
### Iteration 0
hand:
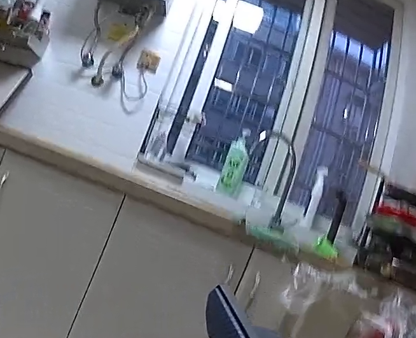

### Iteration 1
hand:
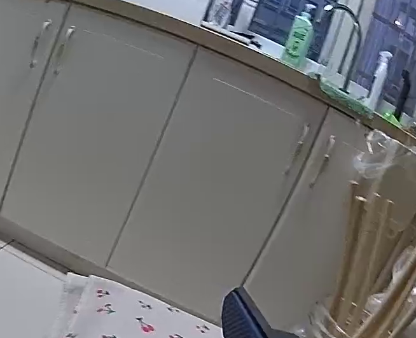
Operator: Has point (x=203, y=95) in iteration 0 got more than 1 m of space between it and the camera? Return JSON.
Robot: {"answer": true}
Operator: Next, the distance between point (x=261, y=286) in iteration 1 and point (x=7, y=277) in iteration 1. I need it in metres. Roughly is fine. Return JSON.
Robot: {"answer_m": 0.7}
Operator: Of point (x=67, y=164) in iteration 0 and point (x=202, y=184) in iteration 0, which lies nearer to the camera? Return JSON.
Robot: {"answer": "point (x=67, y=164) in iteration 0"}
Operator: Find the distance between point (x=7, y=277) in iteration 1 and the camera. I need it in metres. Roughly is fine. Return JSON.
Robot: {"answer_m": 1.0}
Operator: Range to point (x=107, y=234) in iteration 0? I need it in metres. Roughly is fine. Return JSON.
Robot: {"answer_m": 1.0}
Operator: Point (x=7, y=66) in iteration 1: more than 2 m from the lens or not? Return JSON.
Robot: {"answer": false}
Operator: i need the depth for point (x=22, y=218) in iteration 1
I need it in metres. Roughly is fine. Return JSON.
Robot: {"answer_m": 1.1}
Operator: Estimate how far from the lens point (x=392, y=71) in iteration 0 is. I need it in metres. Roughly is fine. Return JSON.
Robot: {"answer_m": 2.0}
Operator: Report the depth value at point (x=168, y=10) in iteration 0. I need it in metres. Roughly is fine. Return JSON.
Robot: {"answer_m": 1.7}
